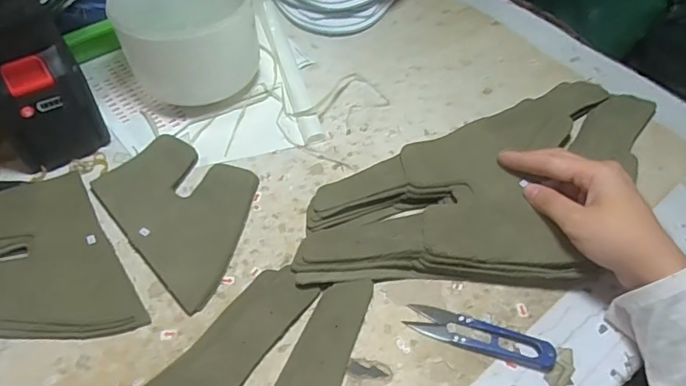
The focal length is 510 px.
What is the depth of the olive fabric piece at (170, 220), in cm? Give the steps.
Opposite edges: (98, 177), (204, 306)
True size ~ 13.9 cm
Apparent size = sqrt((204 - 98)**2 + (306 - 177)**2) = 167 px
Distance from the camera = focal length * true size / apparent size = 510 * 13.9 / 167 = 42.4 cm
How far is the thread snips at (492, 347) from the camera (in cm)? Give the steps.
Opposite edges: (407, 306), (556, 354)
True size ~ 11.1 cm
Apparent size = sqrt((556 - 407)**2 + (354 - 306)**2) = 157 px
Distance from the camera = focal length * true size / apparent size = 510 * 11.1 / 157 = 36.1 cm
